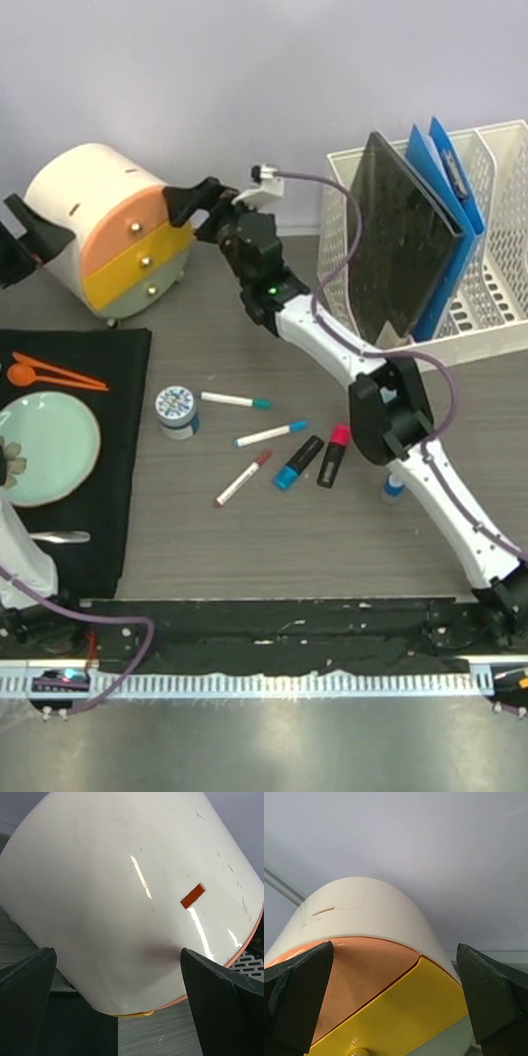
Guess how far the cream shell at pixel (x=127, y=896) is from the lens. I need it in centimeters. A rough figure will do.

The range from the camera to the cream shell at pixel (x=127, y=896) is 15 centimetres.

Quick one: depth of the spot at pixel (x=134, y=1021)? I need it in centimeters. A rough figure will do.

From the viewpoint of this photo, the spot at pixel (x=134, y=1021) is 38 centimetres away.

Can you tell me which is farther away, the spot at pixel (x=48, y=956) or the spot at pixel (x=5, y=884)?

Of the spot at pixel (x=48, y=956) and the spot at pixel (x=5, y=884), the more remote from the camera is the spot at pixel (x=5, y=884).

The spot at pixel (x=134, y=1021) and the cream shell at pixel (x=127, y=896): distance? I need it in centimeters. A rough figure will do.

A string stretched from the spot at pixel (x=134, y=1021) to the cream shell at pixel (x=127, y=896) would measure 30 centimetres.

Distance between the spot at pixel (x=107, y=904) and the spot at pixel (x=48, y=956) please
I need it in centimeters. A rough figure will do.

The distance from the spot at pixel (x=107, y=904) to the spot at pixel (x=48, y=956) is 5 centimetres.

